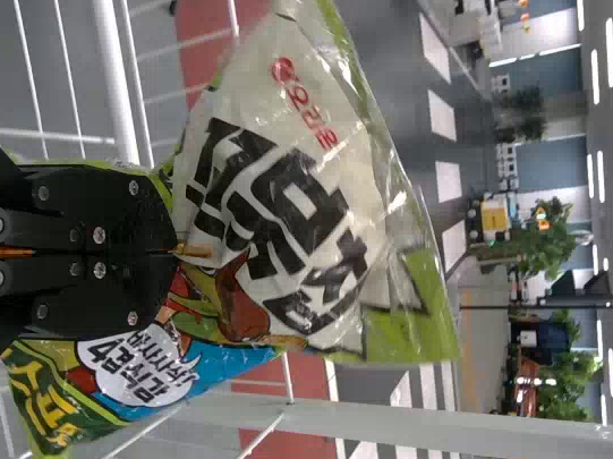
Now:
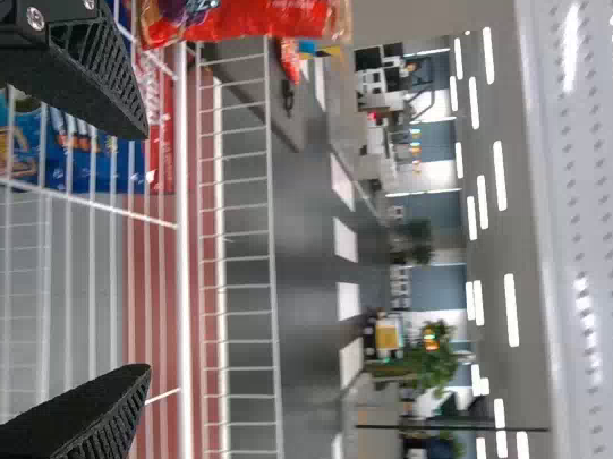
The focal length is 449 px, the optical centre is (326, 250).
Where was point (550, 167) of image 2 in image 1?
out of view
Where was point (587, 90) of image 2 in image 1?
out of view
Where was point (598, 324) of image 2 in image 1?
out of view
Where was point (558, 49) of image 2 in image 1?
out of view
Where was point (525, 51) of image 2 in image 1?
out of view
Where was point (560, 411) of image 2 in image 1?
out of view
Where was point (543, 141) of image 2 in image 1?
out of view
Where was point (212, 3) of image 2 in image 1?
out of view
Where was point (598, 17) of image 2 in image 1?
out of view
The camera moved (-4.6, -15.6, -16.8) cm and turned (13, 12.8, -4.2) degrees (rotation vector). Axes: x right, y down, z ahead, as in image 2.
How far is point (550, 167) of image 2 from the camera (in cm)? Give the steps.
Same point in image 1: out of view, so can't triangulate
Estimated depth ~ 38.6 cm
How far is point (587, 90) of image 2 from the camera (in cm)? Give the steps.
Same point in image 1: out of view, so can't triangulate
Estimated depth ~ 38.5 cm
